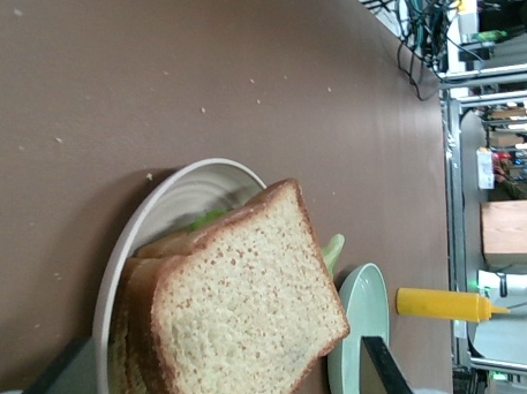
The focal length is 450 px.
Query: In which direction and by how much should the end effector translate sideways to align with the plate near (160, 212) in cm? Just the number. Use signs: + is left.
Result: 5
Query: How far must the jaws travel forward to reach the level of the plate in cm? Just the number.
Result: 10
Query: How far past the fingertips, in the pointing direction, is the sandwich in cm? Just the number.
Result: 7
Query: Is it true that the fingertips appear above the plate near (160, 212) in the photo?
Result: no
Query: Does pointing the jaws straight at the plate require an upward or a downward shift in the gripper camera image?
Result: up
